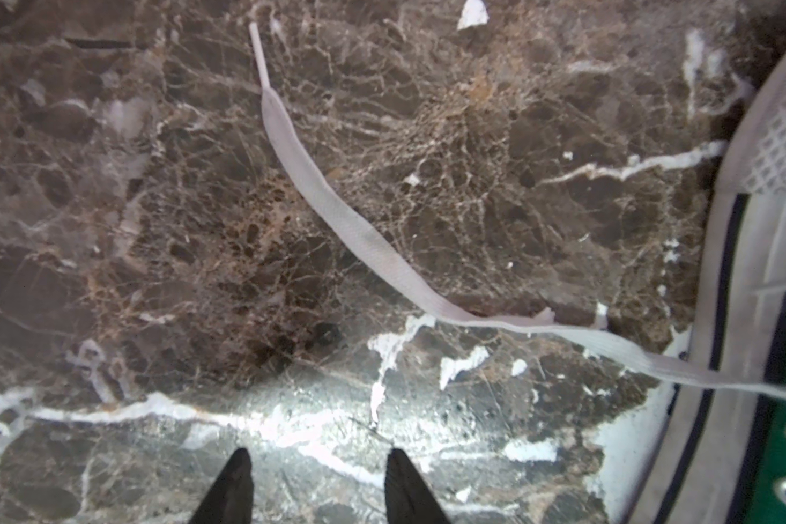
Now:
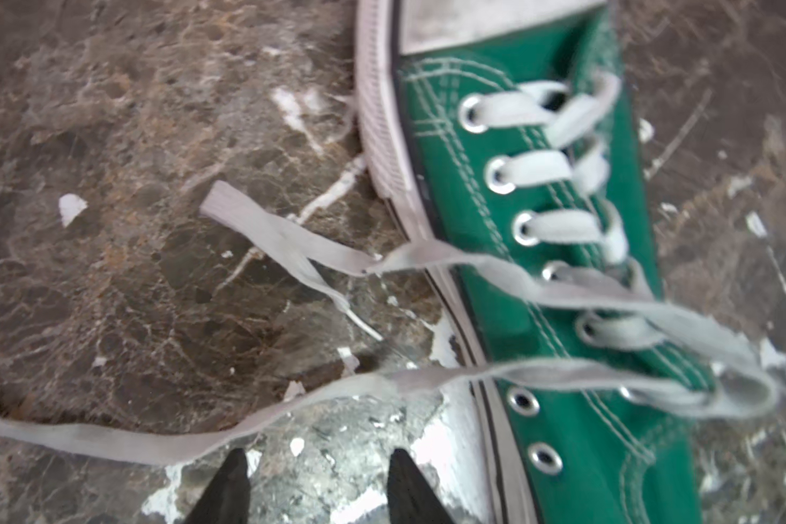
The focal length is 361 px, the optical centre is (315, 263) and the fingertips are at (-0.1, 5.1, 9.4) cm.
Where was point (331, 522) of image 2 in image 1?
[504, 450]
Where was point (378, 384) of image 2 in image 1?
[609, 355]
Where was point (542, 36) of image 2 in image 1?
out of view
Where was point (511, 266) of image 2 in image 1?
out of view
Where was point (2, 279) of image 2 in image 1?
[378, 40]
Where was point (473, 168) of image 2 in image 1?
out of view
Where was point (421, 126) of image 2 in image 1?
out of view
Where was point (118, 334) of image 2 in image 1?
[442, 166]
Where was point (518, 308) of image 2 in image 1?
out of view
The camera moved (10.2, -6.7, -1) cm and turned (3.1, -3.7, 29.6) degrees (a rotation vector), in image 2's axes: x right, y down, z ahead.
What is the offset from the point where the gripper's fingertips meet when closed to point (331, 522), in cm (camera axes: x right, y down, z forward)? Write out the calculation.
In image 1: (504, 450)
Lens distortion: small
Without the rotation = (504, 450) rotated by (-3.1, 3.7, -29.6) degrees = (617, 350)
Shift in x = 617 - 331 = 286 px
Pixels from centre = 617 - 315 = 302 px
Depth = (focal length · move right - pixels from centre · move ahead) / shift = (361 · 10.2 - 302 · (-1)) / 286 = (3682.2 - (-302)) / 286 = 3984.2 / 286 = 13.9 cm
Right of the camera ≈ 0.6 cm
Down from the camera ≈ 9.3 cm
Offset = (right, down, depth) - fingertips = (0.6, 9.3, 13.9) - (-0.1, 5.1, 9.4) = (0.7, 4.2, 4.5) cm
Between the fingers? no
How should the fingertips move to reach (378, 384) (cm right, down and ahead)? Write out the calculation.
In image 1: (609, 355)
Lens distortion: small
Without the rotation = (609, 355) rotated by (-3.1, 3.7, -29.6) degrees = (663, 207)
Shift in x = 663 - 378 = 285 px
Pixels from centre = 663 - 315 = 348 px
Depth = (focal length · move right - pixels from centre · move ahead) / shift = (361 · 10.2 - 348 · (-1)) / 285 = (3682.2 - (-348)) / 285 = 4030.2 / 285 = 14.1 cm
Right of the camera ≈ 2.4 cm
Down from the camera ≈ 4.4 cm
Offset = (right, down, depth) - fingertips = (2.4, 4.4, 14.1) - (-0.1, 5.1, 9.4) = (2.5, -0.7, 4.7) cm
Between the fingers? no
